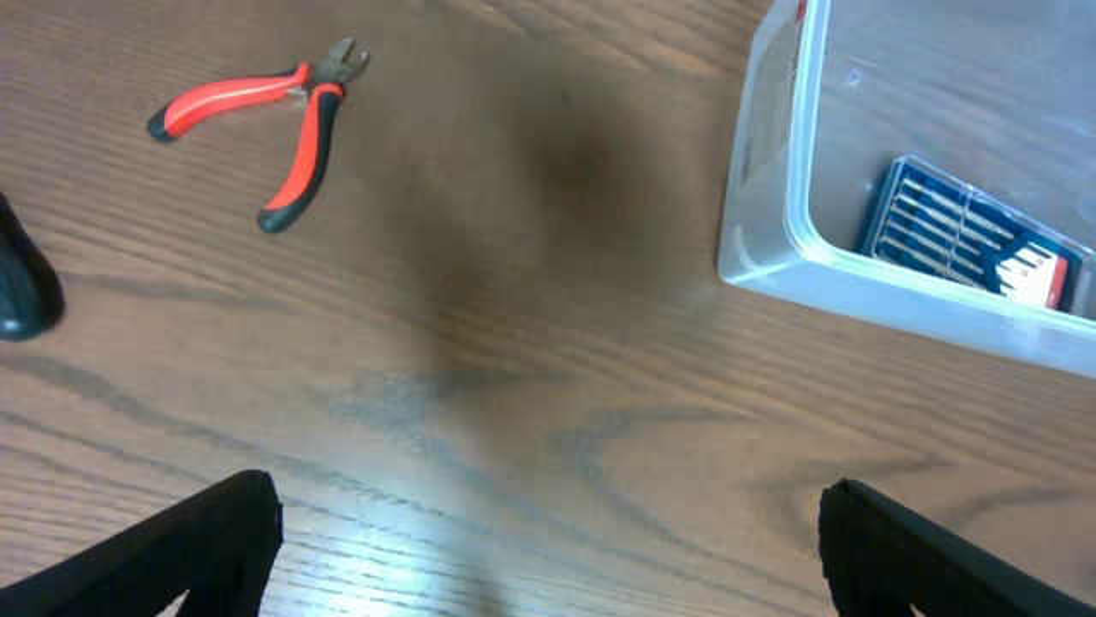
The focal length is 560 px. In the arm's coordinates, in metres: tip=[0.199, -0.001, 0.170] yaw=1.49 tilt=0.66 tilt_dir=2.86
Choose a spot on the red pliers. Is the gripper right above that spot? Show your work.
Red pliers: at (226, 95)
Where the gripper would land: (492, 446)
Error right in the picture ≈ -0.137 m
Error up in the picture ≈ 0.169 m
Picture right, in the arm's axes = (cos(yaw), sin(yaw)) = (cos(1.49), sin(1.49)) = (0.081, 0.997)
Picture up, in the arm's axes = (-sin(yaw), cos(yaw)) = (-0.997, 0.081)
Move = error right × picture right + error up × picture up = -0.137 × (0.081, 0.997) + 0.169 × (-0.997, 0.081) = (-0.180, -0.123) m
Target = tip + move = (0.199, -0.001) + (-0.180, -0.123) = (0.019, -0.124) m
Length of the move = √((-0.180)² + (-0.123)²) = 0.218 m
Lined up (within 0.02 m)? 0.218 ≥ 0.02, so no
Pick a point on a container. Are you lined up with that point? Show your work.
Container: at (946, 83)
Where the gripper would land: (492, 446)
Error right in the picture ≈ 0.278 m
Error up in the picture ≈ 0.221 m
Picture right, in the arm's axes = (cos(yaw), sin(yaw)) = (cos(1.49), sin(1.49)) = (0.081, 0.997)
Picture up, in the arm's axes = (-sin(yaw), cos(yaw)) = (-0.997, 0.081)
Move = error right × picture right + error up × picture up = 0.278 × (0.081, 0.997) + 0.221 × (-0.997, 0.081) = (-0.198, 0.295) m
Target = tip + move = (0.199, -0.001) + (-0.198, 0.295) = (0.001, 0.294) m
Length of the move = √((-0.198)² + 0.295²) = 0.355 m
Lined up (within 0.02 m)? 0.355 ≥ 0.02, so no
